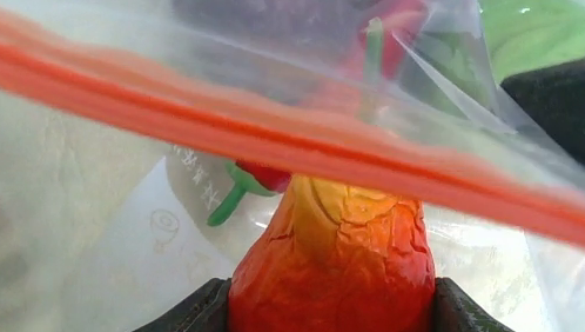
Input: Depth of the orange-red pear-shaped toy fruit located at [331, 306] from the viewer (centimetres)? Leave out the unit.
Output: 11.2
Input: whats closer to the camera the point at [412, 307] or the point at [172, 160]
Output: point at [412, 307]
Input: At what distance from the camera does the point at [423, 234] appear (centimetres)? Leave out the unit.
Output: 12.3
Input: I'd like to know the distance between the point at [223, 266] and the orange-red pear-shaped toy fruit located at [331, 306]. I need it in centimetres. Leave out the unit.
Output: 9.9
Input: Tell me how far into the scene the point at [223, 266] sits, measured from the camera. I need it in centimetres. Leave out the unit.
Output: 20.4
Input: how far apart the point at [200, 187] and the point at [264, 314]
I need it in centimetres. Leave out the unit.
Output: 8.9
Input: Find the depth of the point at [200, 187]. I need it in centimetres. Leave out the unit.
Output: 19.5
